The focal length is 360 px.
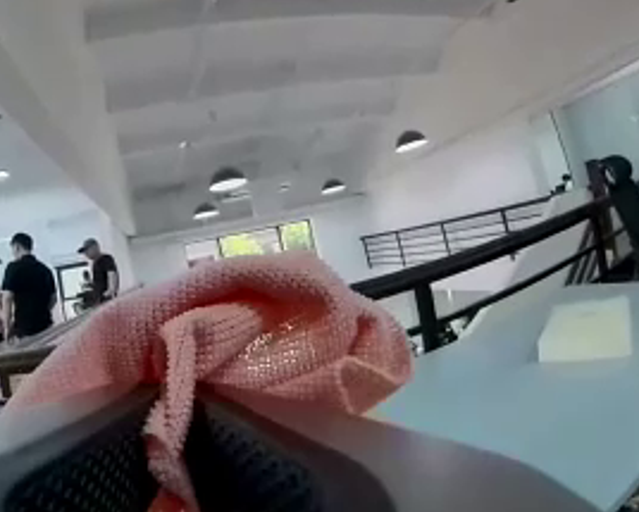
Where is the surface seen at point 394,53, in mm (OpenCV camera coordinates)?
(1464, -3325, 5857)

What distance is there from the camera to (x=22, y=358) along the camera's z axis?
925 mm

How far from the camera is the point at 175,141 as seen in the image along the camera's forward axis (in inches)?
234.93

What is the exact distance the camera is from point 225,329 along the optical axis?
0.109m

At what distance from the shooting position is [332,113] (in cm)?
708.9

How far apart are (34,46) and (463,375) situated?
7.737 ft

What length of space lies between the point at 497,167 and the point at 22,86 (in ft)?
21.861

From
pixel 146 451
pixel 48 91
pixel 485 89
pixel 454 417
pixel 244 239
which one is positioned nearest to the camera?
pixel 146 451

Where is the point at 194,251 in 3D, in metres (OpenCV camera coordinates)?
(-2.473, -0.058, 7.017)

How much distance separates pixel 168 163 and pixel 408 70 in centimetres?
478.5

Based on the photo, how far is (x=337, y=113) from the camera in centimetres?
714.6

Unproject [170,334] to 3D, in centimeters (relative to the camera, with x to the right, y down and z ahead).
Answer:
(-4.3, 2.5, 10.1)

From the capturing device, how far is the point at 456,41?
5.768 meters

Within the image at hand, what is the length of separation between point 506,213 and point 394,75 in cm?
294.7

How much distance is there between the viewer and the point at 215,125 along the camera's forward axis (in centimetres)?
602.7

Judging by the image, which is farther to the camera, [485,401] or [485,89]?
[485,89]

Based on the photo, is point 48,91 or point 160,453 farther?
point 48,91

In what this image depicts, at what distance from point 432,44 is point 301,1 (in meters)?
3.037

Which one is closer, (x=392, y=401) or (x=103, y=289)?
(x=392, y=401)

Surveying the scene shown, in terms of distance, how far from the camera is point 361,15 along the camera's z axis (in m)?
4.203

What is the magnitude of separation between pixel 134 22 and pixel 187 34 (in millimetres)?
754

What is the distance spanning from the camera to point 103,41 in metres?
3.087

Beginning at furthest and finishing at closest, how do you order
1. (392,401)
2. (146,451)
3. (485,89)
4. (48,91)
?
(485,89) → (48,91) → (392,401) → (146,451)
